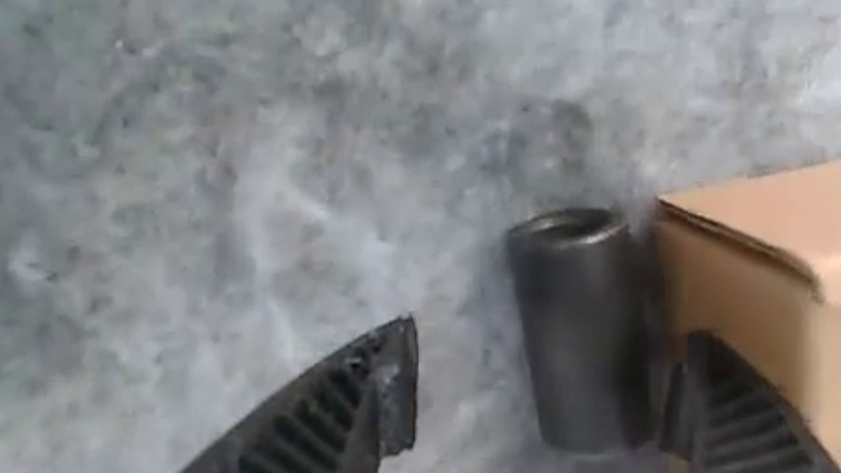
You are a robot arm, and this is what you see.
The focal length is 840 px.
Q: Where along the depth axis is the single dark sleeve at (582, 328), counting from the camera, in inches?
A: 5.0 in
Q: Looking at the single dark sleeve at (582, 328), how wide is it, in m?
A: 0.018 m
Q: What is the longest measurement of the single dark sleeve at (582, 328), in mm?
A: 39 mm
